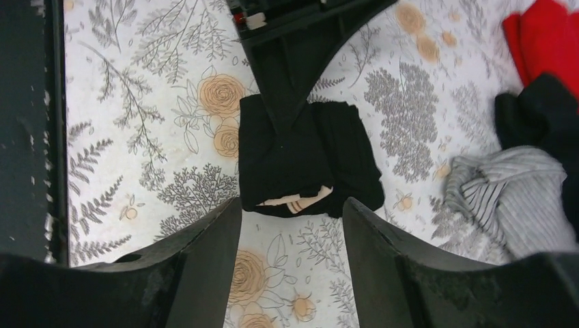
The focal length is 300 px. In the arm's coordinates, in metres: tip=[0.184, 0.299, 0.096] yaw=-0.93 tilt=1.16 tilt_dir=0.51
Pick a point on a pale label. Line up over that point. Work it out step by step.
Pale label: pixel (300, 202)
Spot straight below the gripper: (260, 220)
Gap right in the picture ≈ 0.028 m
Gap up in the picture ≈ 0.012 m
Picture right, in the arm's axes = (cos(yaw), sin(yaw)) = (cos(-0.93), sin(-0.93)) = (0.598, -0.802)
Picture up, in the arm's axes = (-sin(yaw), cos(yaw)) = (0.802, 0.598)
Move = gap right × picture right + gap up × picture up = 0.028 × (0.598, -0.802) + 0.012 × (0.802, 0.598) = (0.026, -0.015) m
New position = tip + move = (0.184, 0.299) + (0.026, -0.015) = (0.210, 0.284) m
Length of the move = √(0.026² + (-0.015)²) = 0.030 m
Already lined up (within 0.02 m)? 0.030 ≥ 0.02, so no
